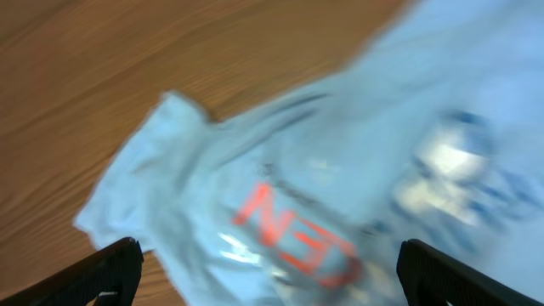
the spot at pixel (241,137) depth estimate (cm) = 28.6
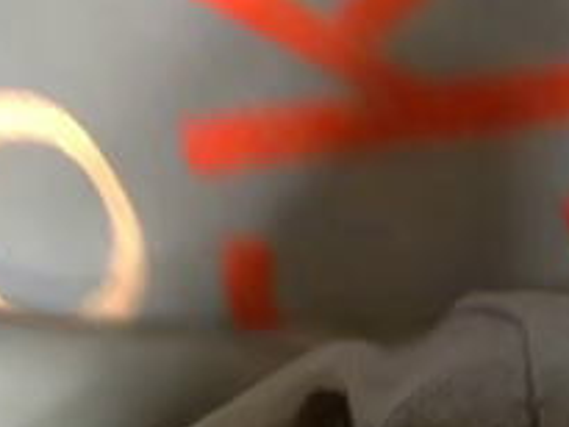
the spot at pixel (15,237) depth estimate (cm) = 12.2
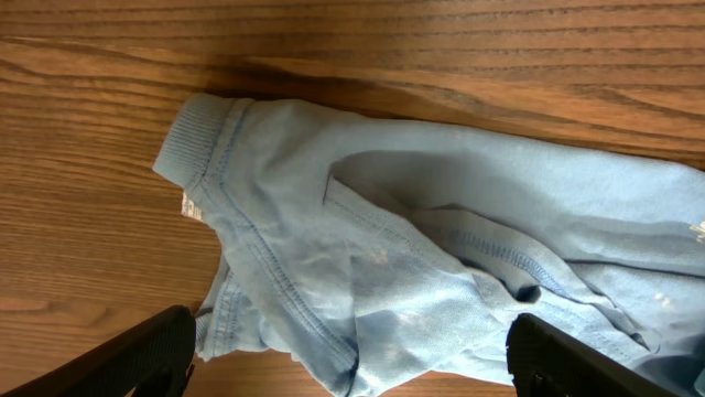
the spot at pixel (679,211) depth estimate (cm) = 16.9
